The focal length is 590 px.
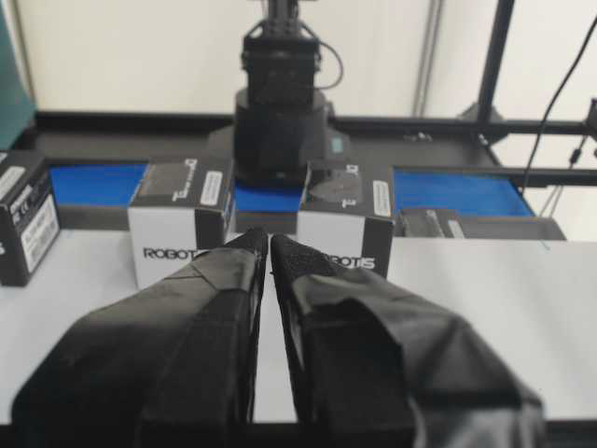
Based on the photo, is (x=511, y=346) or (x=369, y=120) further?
(x=369, y=120)

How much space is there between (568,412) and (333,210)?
139 millimetres

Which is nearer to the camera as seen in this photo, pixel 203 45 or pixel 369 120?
pixel 369 120

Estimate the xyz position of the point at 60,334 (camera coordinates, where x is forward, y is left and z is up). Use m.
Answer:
(0.293, 0.113, -0.057)

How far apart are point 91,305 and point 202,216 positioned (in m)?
0.078

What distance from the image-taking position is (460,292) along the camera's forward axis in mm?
329

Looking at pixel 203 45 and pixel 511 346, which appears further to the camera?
pixel 203 45

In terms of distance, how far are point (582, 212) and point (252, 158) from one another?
1.325m

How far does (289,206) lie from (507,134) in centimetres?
42.0

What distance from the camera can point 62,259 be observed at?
34.7 centimetres

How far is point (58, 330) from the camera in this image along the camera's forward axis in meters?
0.295

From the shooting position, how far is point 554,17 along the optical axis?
1405mm

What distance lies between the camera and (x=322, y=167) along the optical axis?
338 mm

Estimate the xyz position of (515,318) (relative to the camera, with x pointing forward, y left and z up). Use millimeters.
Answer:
(311, -119, -52)

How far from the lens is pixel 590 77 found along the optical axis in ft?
4.942

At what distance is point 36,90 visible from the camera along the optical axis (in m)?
1.509

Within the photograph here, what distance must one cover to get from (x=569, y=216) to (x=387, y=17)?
32.59 inches

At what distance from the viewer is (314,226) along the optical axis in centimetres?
29.8

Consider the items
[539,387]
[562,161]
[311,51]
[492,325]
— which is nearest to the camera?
[539,387]

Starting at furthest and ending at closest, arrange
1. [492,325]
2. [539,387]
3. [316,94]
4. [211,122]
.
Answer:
[211,122], [316,94], [492,325], [539,387]

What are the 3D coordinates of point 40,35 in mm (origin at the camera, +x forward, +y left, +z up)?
(1434, 600, 446)

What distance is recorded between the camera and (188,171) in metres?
0.329

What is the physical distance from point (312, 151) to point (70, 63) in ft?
3.136
